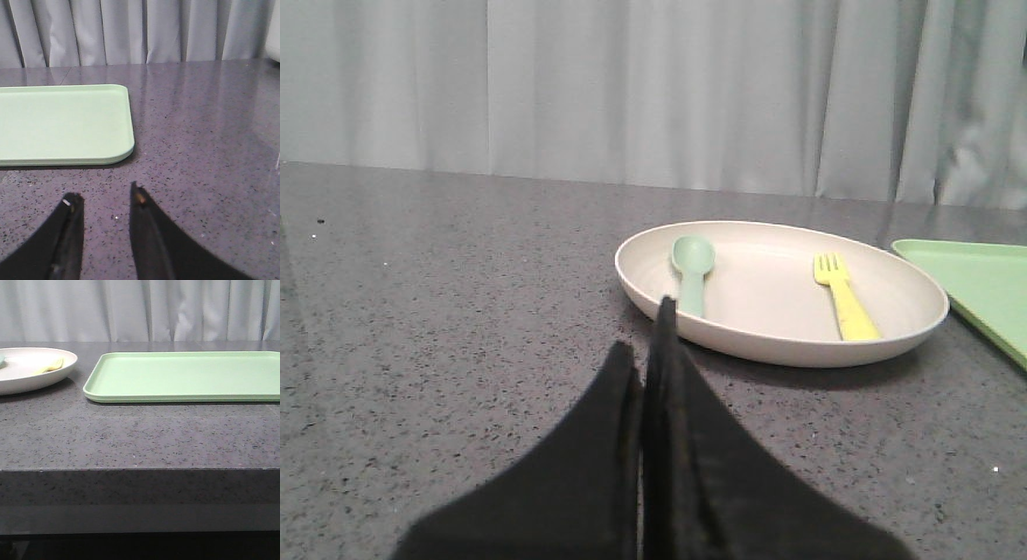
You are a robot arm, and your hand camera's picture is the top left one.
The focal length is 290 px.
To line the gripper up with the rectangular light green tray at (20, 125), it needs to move 11.6 cm to the left.
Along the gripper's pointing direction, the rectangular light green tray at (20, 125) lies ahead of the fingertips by 28.3 cm.
